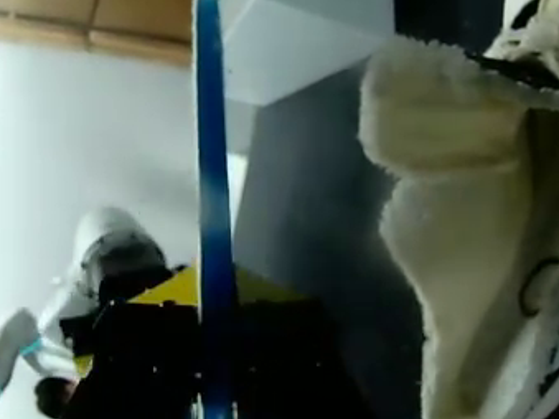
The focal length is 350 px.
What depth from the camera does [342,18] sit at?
26.7cm

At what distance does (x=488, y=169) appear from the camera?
133 millimetres

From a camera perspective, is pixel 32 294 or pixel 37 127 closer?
pixel 37 127

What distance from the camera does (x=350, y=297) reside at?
322mm

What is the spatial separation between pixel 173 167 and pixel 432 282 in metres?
1.39

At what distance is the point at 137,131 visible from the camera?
4.379 feet

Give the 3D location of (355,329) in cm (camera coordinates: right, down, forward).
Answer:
(7.2, 11.1, 30.6)

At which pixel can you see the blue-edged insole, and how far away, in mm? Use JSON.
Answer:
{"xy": [211, 249], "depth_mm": 88}

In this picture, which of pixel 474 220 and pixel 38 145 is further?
pixel 38 145

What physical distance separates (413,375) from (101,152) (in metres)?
1.41

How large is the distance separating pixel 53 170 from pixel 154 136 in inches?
18.67

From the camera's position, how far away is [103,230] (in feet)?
1.16

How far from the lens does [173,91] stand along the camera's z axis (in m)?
1.34

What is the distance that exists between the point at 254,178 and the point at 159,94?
92.6 centimetres

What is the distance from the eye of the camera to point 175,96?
1.35 m

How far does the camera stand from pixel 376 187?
309 millimetres

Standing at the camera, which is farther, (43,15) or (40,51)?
(40,51)

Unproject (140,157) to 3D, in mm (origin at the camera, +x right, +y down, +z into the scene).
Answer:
(-576, -208, 1365)
